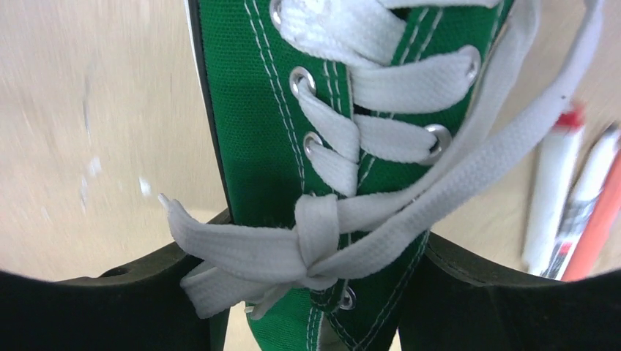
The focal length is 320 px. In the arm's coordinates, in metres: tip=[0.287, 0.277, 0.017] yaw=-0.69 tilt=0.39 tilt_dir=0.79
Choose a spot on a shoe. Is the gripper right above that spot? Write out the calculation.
Shoe: pixel (357, 87)
Going straight down, the gripper lands at: (313, 213)
Gap right in the picture: about 0.009 m
Gap up in the picture: about 0.069 m
Picture right, in the arm's axes = (cos(yaw), sin(yaw)) = (cos(-0.69), sin(-0.69)) = (0.771, -0.637)
Picture up, in the arm's axes = (-sin(yaw), cos(yaw)) = (0.637, 0.771)
Move = gap right * picture right + gap up * picture up = 0.009 * (0.771, -0.637) + 0.069 * (0.637, 0.771) = (0.051, 0.047) m
Goal = tip + move = (0.287, 0.277) + (0.051, 0.047) = (0.338, 0.324) m
Length of the move = sqrt(0.051^2 + 0.047^2) = 0.069 m
Lined up (within 0.02 m)? 0.069 >= 0.02, so no
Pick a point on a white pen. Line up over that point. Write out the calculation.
White pen: pixel (587, 189)
Going straight down, the gripper lands at: (313, 213)
Gap right in the picture: about 0.127 m
Gap up in the picture: about 0.011 m
Picture right, in the arm's axes = (cos(yaw), sin(yaw)) = (cos(-0.69), sin(-0.69)) = (0.771, -0.637)
Picture up, in the arm's axes = (-sin(yaw), cos(yaw)) = (0.637, 0.771)
Move = gap right * picture right + gap up * picture up = 0.127 * (0.771, -0.637) + 0.011 * (0.637, 0.771) = (0.105, -0.072) m
Goal = tip + move = (0.287, 0.277) + (0.105, -0.072) = (0.392, 0.205) m
Length of the move = sqrt(0.105^2 + (-0.072)^2) = 0.127 m
Lined up to begin with (within 0.02 m)? 0.127 >= 0.02, so no
